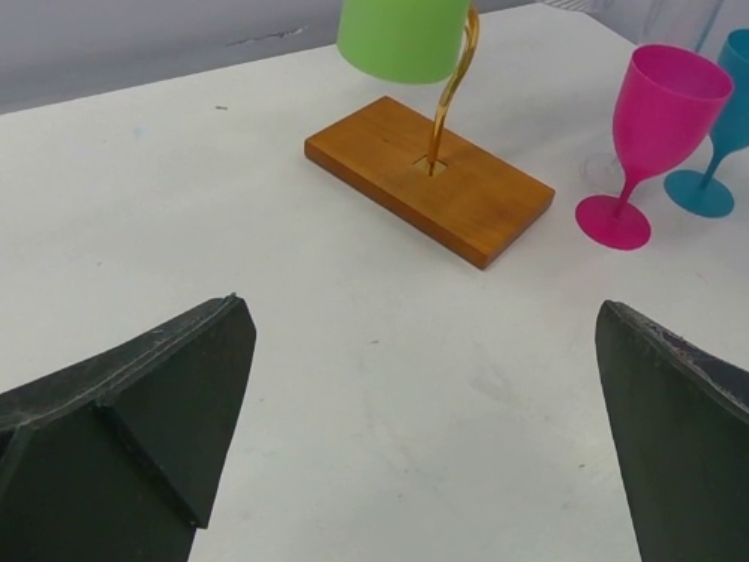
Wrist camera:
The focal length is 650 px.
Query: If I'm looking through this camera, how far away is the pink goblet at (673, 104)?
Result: ~49.1 centimetres
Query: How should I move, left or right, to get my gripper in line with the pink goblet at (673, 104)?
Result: right
